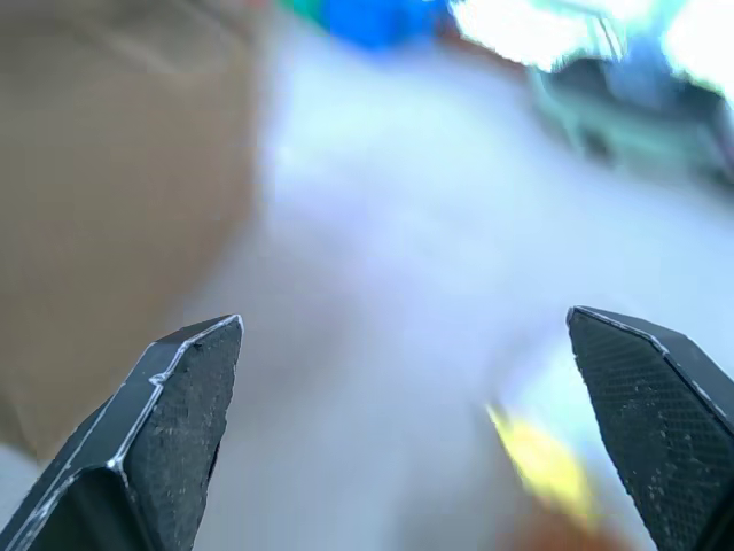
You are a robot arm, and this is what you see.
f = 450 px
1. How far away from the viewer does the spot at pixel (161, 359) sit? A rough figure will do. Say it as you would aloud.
Seven centimetres.
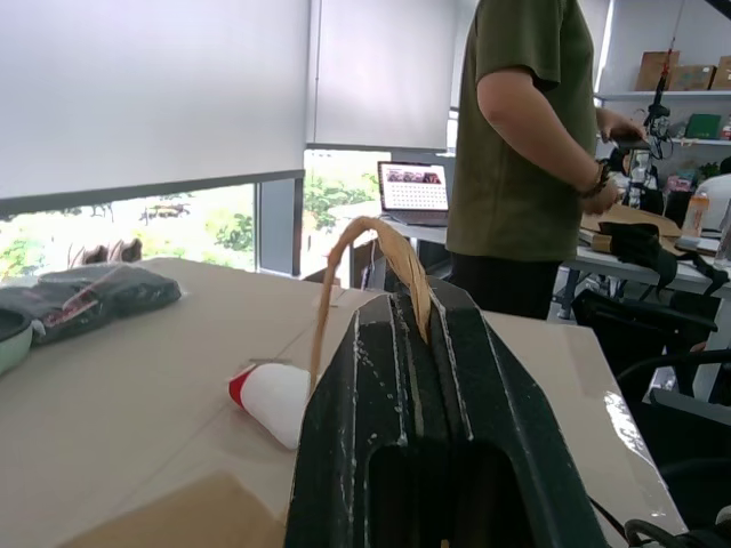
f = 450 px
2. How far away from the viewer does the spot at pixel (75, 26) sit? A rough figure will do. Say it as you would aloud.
Seventy-nine centimetres.
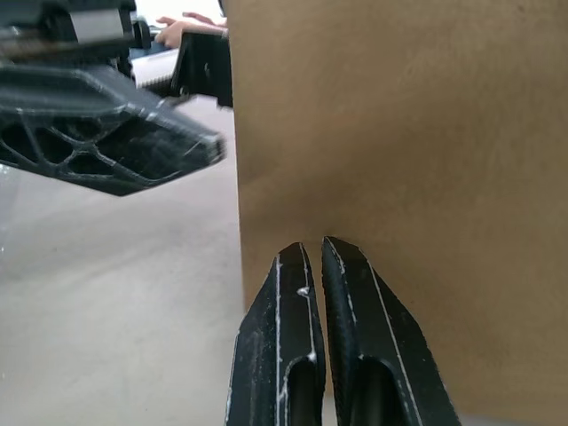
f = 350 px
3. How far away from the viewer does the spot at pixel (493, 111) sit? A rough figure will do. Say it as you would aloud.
Seven centimetres.
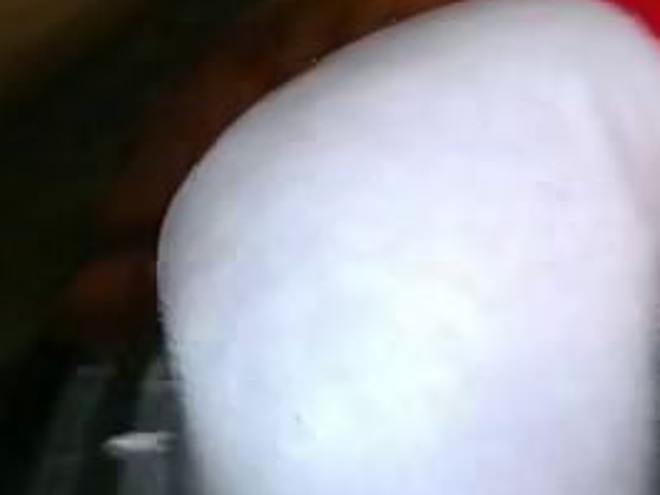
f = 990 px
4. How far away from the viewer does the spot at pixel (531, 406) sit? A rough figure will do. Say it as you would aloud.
Six centimetres.
